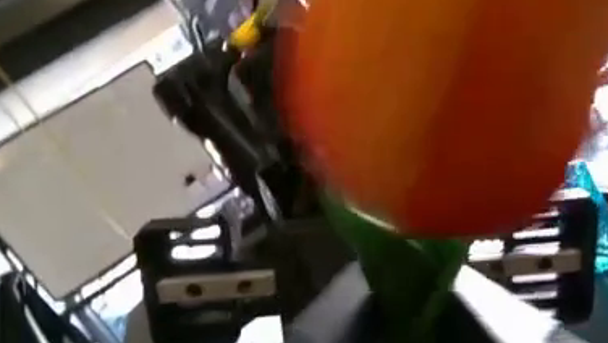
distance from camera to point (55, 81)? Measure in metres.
Its depth is about 3.480 m.
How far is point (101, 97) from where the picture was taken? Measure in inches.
126.8 in from the camera.
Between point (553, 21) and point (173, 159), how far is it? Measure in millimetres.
They're about 3318 mm apart.
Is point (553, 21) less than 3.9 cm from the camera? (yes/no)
no
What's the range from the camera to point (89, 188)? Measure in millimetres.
Looks like 3210 mm.
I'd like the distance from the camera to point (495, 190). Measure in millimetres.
Maybe 76 mm.
